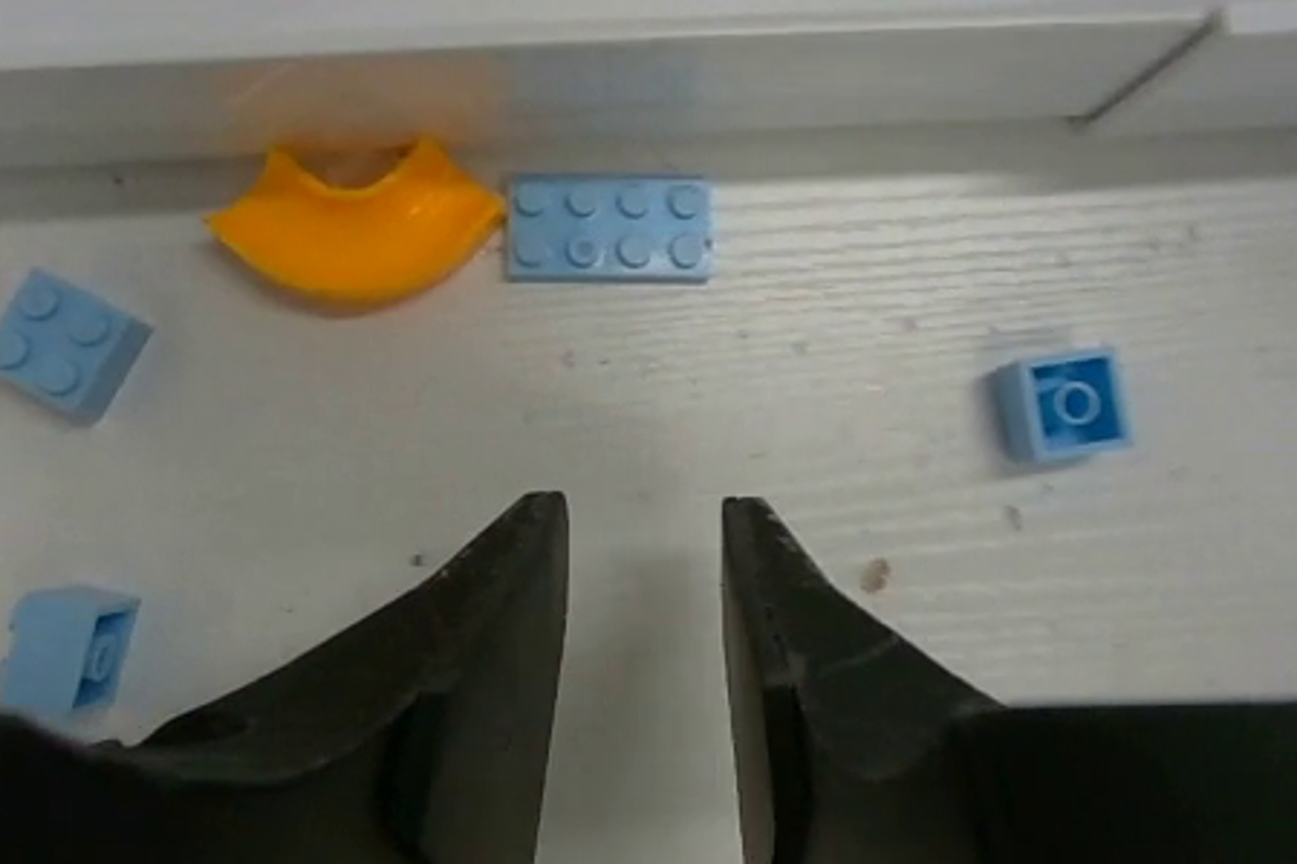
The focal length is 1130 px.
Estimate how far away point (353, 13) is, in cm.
17.5
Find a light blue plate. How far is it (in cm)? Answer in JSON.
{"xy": [610, 229], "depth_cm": 17.7}
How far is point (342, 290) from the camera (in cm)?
16.7
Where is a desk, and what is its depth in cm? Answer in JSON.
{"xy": [1272, 642], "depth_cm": 18.4}
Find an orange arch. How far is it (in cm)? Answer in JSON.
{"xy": [359, 223], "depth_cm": 16.8}
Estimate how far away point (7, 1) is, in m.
0.170
